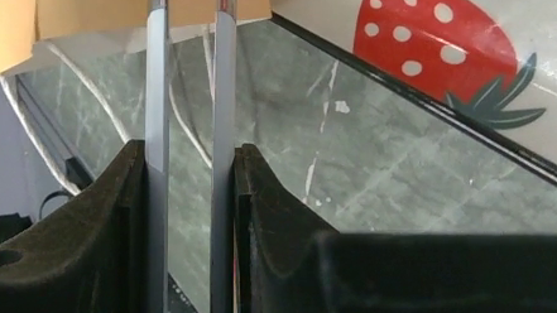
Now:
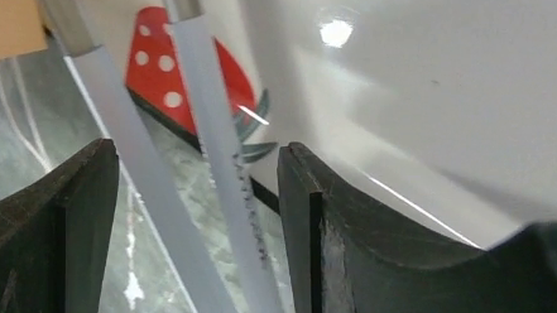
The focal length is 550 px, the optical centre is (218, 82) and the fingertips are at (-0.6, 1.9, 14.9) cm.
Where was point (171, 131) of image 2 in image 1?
[406, 100]
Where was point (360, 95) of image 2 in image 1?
out of view
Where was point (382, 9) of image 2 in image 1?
out of view
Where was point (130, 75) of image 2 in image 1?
[357, 46]
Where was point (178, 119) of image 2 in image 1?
[418, 87]
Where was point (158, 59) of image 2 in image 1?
[392, 30]
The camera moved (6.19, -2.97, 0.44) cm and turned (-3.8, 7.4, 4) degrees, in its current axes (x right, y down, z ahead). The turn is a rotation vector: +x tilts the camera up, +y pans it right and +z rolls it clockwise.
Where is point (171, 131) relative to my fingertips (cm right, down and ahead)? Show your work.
Match in image 1: (406, 100)
Lens distortion: small
Without the rotation = (406, 100) rotated by (3.8, -7.4, -4) degrees = (329, 53)
Parallax in x = 329 − 171 = 158 px
Pixels from centre = 329 − 218 = 111 px
Depth = (focal length × move right − pixels from centre × move ahead) / parallax = (550 × 6.19 − 111 × 0.44) / 158 = (3404.5 − 48.84) / 158 = 3355.66 / 158 = 21.2 cm
Right of the camera = (x − centre x) × depth / focal length = (171 − 218) × 21.2 / 550 = -1.8 cm
Down from the camera = (y − centre y) × depth / focal length = (131 − 82) × 21.2 / 550 = 1.9 cm
From the fingertips = (right, down, depth) − fingertips = (-1.8, 1.9, 21.2) − (-0.6, 1.9, 14.9) = (-1.2, 0.0, 6.3) cm
If I closed now, would that point be between the fingertips? no
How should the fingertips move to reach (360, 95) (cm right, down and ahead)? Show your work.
Match in image 1: out of view, so can't triangulate
Depth by eye ≈ 15.3 cm
Right of the camera = (x − centre x) × depth / focal length = (360 − 218) × 15.3 / 550 = 4.0 cm
Down from the camera = (y − centre y) × depth / focal length = (95 − 82) × 15.3 / 550 = 0.4 cm
From the fingertips = (right, down, depth) − fingertips = (4.0, 0.4, 15.3) − (-0.6, 1.9, 14.9) = (4.6, -1.5, 0.4) cm
If I closed now, would that point be between the fingertips? maybe
